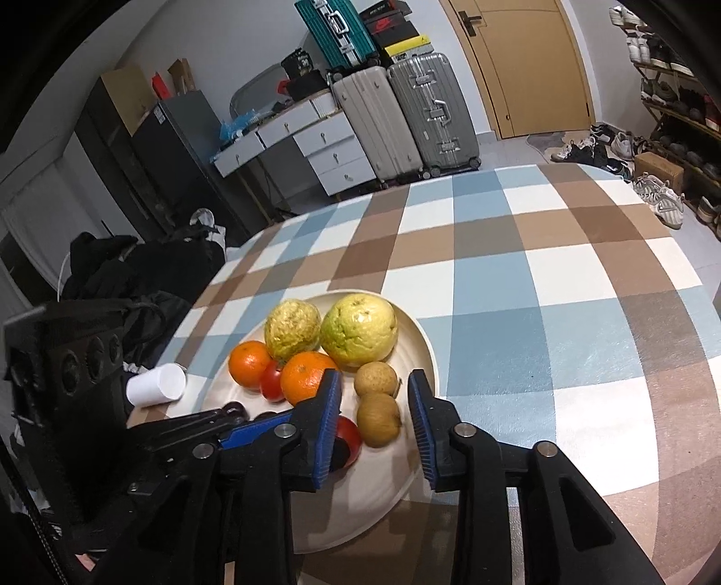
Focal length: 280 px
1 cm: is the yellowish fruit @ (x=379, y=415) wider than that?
Yes
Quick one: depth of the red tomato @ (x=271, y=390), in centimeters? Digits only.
18.9
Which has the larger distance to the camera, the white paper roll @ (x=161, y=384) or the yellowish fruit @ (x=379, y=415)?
white paper roll
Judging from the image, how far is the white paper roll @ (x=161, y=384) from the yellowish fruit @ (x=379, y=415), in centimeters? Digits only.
27.4
